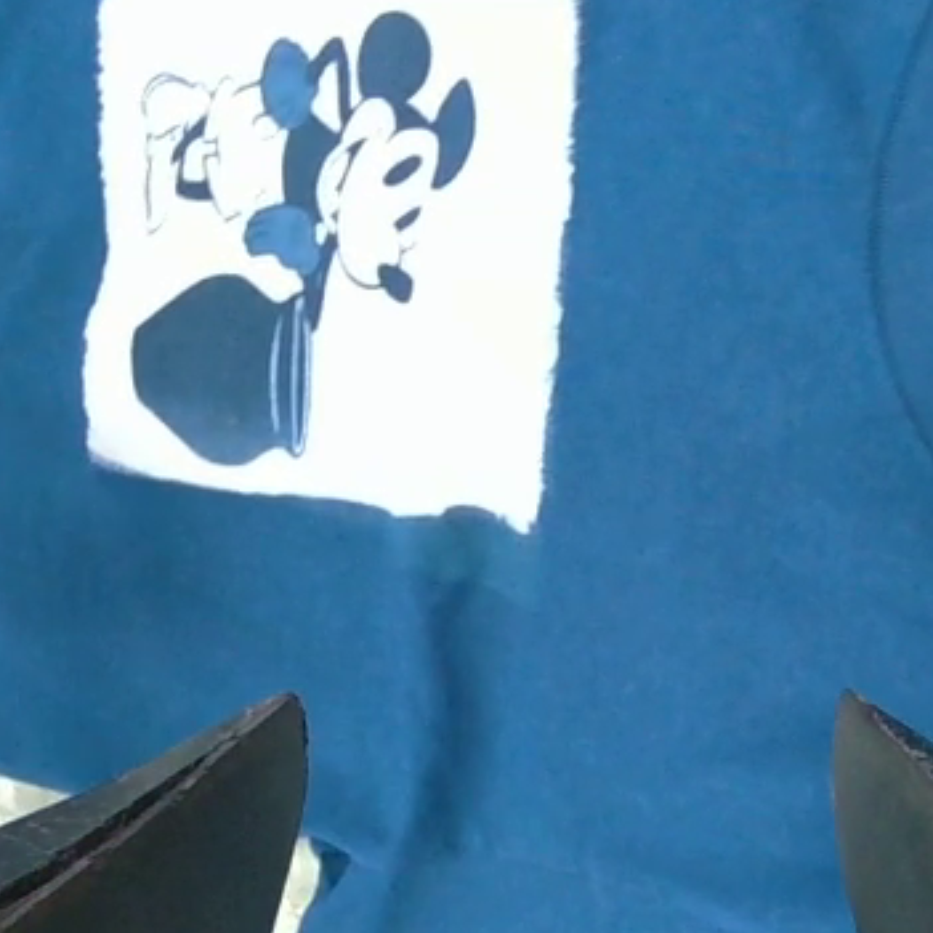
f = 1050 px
* **the navy shirt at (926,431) depth value:** 0.226 m
* **the navy shirt horizontal side vs hand:** Right
